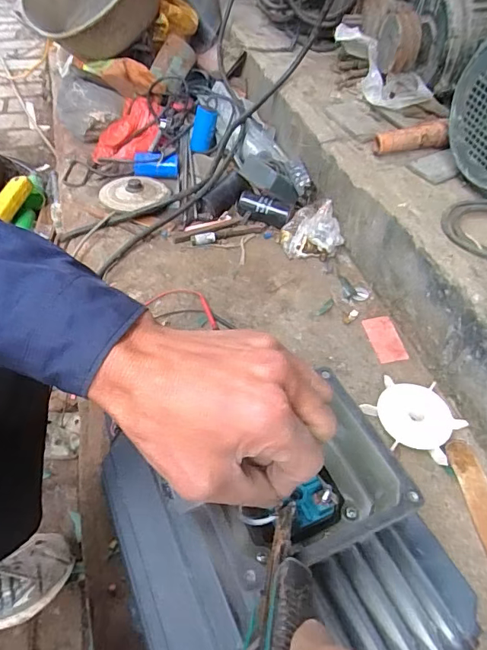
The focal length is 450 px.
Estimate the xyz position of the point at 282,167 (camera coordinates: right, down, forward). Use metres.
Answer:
(0.081, -0.326, 0.928)

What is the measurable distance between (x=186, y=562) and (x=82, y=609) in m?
0.425

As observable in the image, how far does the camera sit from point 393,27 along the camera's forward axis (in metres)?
0.816

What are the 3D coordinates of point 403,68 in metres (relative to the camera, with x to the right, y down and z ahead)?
(0.313, -0.500, 0.879)

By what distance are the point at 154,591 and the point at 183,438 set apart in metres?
0.175

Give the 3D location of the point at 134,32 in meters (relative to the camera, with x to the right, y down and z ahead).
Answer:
(-0.273, -0.732, 1.124)

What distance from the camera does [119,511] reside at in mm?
365

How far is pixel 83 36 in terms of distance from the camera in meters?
1.130

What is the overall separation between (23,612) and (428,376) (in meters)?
0.658

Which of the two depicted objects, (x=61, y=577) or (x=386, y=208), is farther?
(x=386, y=208)

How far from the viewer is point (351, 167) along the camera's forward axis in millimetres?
811

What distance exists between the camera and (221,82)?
1179mm

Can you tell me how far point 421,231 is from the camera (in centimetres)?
66.5

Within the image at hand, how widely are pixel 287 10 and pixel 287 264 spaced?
79.4 centimetres

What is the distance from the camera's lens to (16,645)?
1.981 ft

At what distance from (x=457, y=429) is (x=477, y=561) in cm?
17.2

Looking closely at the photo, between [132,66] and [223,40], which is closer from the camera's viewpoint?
[132,66]

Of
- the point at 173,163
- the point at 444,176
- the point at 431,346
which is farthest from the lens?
the point at 173,163

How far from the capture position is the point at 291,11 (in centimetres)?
120.0

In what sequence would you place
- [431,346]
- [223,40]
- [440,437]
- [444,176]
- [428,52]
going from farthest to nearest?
1. [223,40]
2. [428,52]
3. [444,176]
4. [431,346]
5. [440,437]

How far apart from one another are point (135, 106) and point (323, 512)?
1.119m

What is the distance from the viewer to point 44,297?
0.768 ft

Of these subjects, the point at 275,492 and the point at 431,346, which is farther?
the point at 431,346
